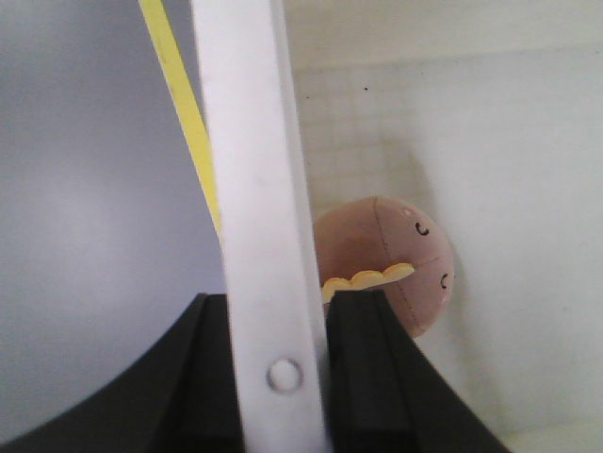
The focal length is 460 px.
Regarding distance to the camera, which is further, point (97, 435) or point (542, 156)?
point (542, 156)

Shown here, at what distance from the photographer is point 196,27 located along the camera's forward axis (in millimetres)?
84

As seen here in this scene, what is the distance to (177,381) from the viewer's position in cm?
7.5

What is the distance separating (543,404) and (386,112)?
0.723 feet

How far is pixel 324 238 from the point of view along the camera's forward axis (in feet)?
0.870

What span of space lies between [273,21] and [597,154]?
33.0 cm

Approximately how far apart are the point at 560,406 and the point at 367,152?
21.1 cm

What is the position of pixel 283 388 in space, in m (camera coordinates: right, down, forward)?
(-0.001, 0.029, 0.075)

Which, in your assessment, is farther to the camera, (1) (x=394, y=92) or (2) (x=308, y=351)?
(1) (x=394, y=92)

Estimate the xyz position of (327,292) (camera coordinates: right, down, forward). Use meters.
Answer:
(0.019, 0.045, 0.242)

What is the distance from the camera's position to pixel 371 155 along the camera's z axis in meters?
0.321

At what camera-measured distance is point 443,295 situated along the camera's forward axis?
258mm

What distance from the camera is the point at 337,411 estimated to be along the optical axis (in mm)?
78

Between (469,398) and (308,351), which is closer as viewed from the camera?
(308,351)

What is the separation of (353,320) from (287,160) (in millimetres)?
35

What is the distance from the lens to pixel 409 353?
87mm

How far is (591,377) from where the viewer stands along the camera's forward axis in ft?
1.023

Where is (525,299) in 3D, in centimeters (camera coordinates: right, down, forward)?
(15.9, 6.4, 31.9)

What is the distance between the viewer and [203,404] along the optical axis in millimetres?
76

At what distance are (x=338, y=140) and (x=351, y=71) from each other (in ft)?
0.162
